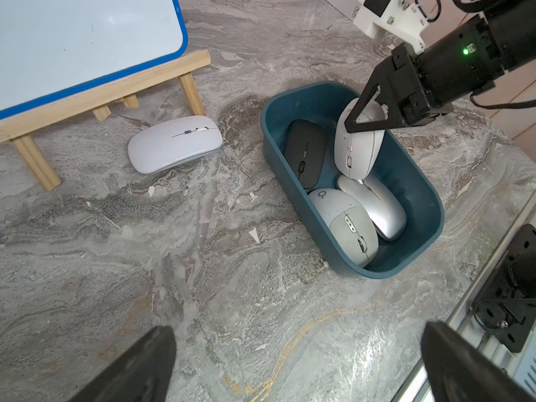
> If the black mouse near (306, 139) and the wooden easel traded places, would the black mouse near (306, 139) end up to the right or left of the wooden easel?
Left.
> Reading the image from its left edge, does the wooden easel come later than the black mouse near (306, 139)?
No.
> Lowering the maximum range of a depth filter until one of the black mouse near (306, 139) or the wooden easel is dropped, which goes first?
The black mouse.
